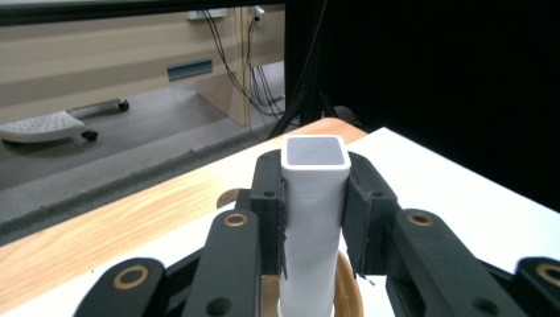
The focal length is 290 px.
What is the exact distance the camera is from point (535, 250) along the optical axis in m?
0.263

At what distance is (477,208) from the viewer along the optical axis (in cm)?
30.5

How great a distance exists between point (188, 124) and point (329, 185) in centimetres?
164.3

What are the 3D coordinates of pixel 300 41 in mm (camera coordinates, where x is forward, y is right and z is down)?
(1228, 86, -503)

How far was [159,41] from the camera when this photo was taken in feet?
3.677

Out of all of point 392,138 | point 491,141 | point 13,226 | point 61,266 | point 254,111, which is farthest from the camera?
point 254,111

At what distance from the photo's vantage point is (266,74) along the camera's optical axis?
1.720 m

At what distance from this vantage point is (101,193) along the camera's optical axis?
117.8cm

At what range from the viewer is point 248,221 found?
0.228ft

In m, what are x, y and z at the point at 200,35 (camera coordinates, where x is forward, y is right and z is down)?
(1.203, -0.338, -0.521)

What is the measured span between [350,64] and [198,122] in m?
0.893

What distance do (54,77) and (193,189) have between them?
0.980m

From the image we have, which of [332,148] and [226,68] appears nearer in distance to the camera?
[332,148]

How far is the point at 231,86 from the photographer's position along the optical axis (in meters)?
1.521

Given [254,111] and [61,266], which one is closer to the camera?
[61,266]

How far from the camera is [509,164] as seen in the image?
3.114ft

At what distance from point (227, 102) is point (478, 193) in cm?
145.2

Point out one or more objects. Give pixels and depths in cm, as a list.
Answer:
- upright white square tube (316, 218): 9.6 cm
- round wooden cup (349, 291): 14.6 cm
